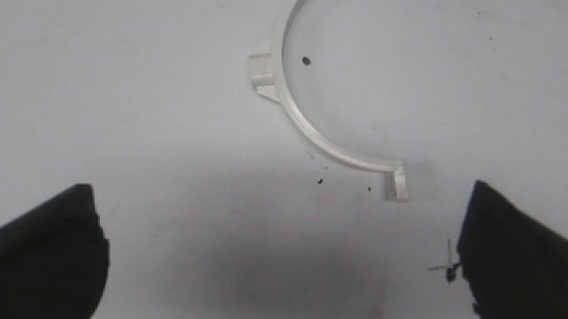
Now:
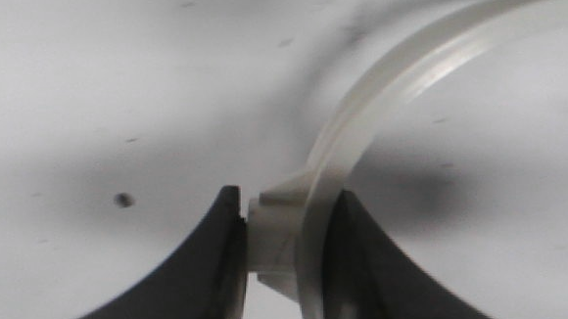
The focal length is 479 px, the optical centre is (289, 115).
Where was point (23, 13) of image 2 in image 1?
out of view
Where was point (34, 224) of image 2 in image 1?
[251, 77]
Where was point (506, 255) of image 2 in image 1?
[537, 101]
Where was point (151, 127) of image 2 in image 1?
[316, 22]
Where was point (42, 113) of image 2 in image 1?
[261, 15]
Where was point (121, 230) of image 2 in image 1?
[298, 82]
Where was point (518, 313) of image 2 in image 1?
[556, 145]
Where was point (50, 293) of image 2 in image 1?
[255, 122]
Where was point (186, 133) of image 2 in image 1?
[334, 25]
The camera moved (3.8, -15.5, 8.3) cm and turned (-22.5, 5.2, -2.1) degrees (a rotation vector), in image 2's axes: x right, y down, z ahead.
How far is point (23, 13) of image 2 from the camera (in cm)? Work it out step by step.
Match in image 1: out of view, so can't triangulate
Depth: about 13.4 cm
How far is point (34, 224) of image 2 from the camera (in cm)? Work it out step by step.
Match in image 1: (251, 77)
Lens distortion: small
Corrected for the turn = (251, 77) rotated by (22.5, -5.2, 2.1) degrees = (204, -134)
Shift in y = -134 - 224 = -358 px
Pixels from centre = -134 - 115 = -249 px
Depth = (focal length * move down - pixels from centre * move ahead) / shift = (479 * (-15.5) - (-249) * 8.3) / (-358) = (-7424.5 - (-2066.7)) / (-358) = -5357.8 / (-358) = 15.0 cm
